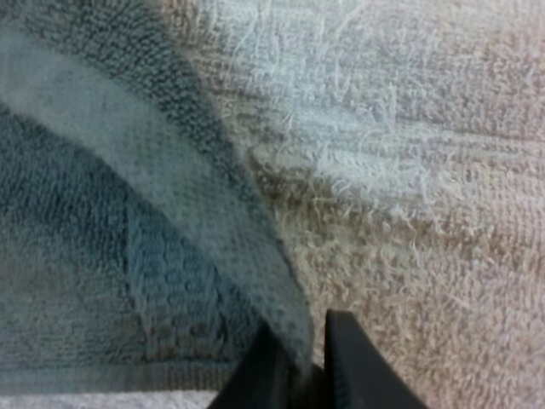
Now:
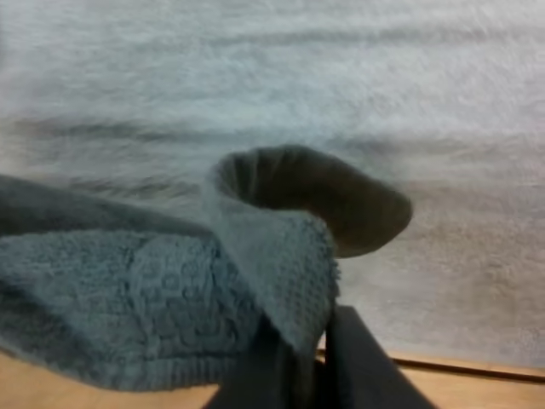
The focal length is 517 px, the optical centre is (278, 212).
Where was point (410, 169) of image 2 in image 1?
out of view
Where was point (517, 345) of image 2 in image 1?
out of view
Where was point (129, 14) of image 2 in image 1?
out of view
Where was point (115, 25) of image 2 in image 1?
out of view
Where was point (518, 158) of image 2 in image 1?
out of view
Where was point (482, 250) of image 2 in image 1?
out of view
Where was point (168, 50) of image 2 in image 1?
out of view
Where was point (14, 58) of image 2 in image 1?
out of view
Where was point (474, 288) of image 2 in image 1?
out of view
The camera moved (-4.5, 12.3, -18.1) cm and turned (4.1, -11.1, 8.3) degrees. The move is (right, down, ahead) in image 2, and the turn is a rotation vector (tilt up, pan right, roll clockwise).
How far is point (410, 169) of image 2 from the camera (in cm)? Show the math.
Same point in image 1: out of view, so can't triangulate
Estimated depth: about 33.6 cm
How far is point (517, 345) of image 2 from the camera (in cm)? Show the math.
Same point in image 1: out of view, so can't triangulate
Estimated depth: about 32.2 cm
